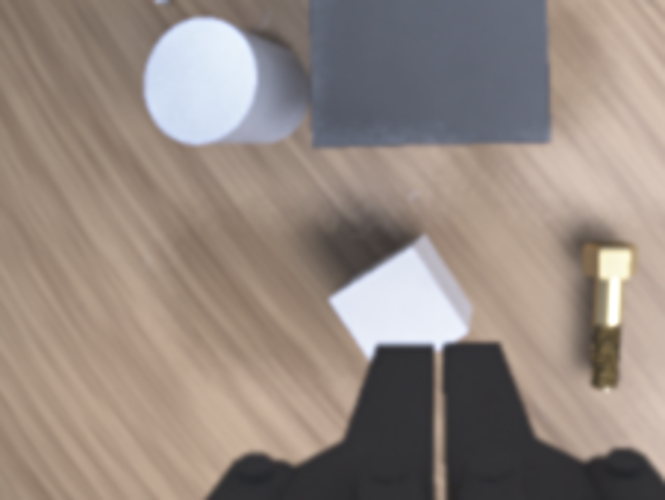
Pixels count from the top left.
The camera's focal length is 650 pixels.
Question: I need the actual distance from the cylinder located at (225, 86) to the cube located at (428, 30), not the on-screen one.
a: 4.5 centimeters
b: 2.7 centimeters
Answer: a

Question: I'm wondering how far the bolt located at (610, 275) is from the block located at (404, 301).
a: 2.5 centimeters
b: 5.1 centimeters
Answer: b

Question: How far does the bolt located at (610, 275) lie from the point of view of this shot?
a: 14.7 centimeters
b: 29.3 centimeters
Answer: a

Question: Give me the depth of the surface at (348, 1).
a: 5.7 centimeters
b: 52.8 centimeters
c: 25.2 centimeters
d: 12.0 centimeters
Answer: d

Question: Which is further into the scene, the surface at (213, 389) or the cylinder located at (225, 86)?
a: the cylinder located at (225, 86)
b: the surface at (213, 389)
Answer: b

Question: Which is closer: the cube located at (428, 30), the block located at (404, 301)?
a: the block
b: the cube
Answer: b

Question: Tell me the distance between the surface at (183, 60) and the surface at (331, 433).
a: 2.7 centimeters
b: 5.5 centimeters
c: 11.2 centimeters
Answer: c

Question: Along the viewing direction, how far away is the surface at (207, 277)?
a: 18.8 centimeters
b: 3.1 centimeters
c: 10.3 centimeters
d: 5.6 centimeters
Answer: a

